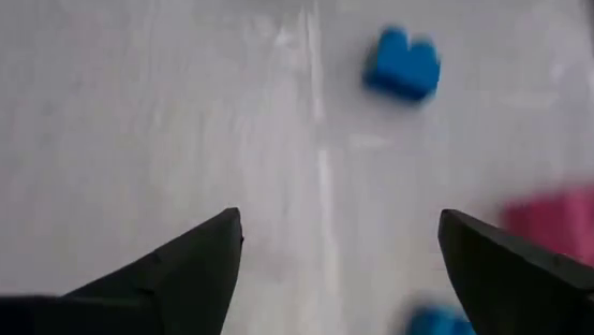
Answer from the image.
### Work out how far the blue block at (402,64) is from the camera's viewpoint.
approx. 0.316 m

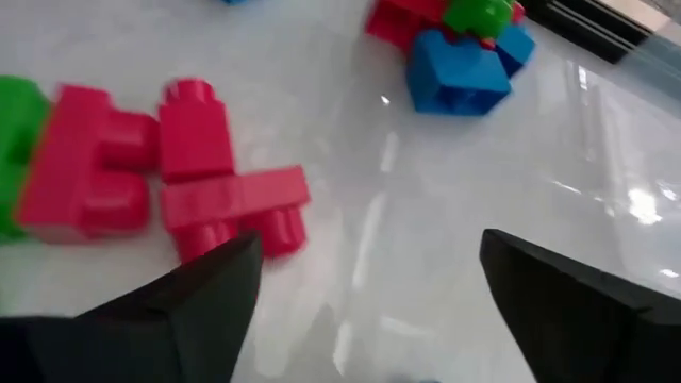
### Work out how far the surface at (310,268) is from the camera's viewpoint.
approx. 0.180 m

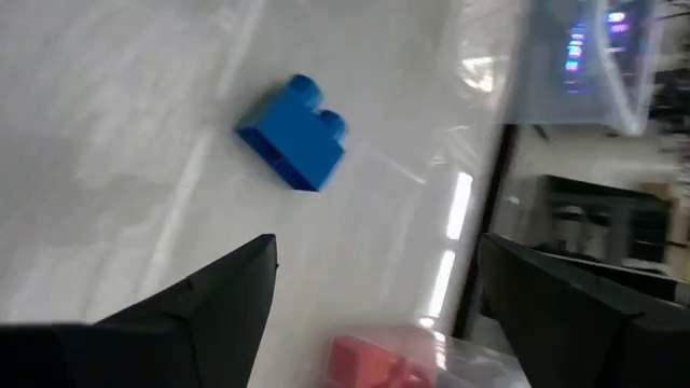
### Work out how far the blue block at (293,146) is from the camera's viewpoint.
approx. 0.226 m

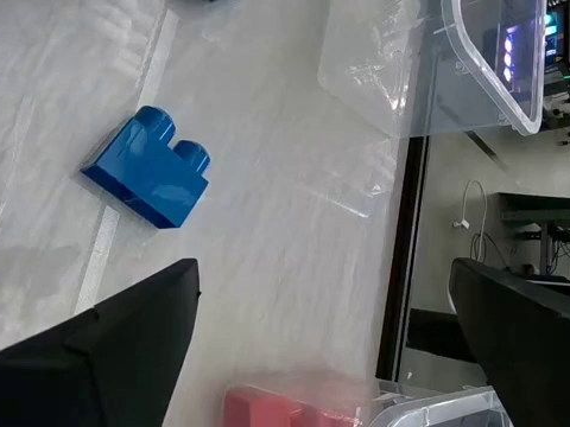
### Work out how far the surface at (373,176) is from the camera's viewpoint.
approx. 0.438 m

